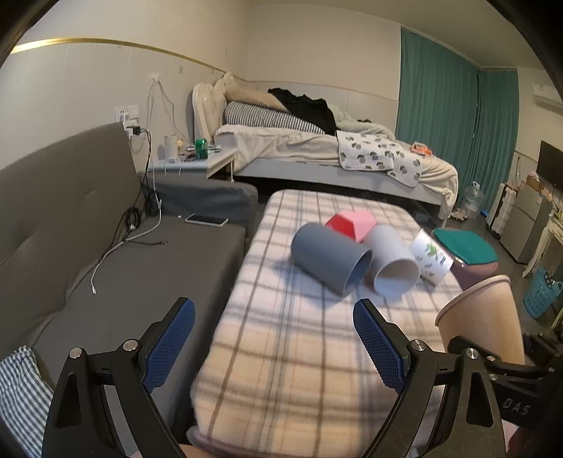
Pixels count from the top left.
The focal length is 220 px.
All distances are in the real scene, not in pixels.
Say how far pixel (390, 377) is from pixel (237, 130).
approx. 5.3 feet
Say how far pixel (195, 80) is from pixel (155, 149).
approx. 2.3 feet
Say how far pixel (304, 180) is from pixel (330, 178).
approx. 0.6 feet
distance from camera to pixel (390, 377)?
approx. 0.2 feet
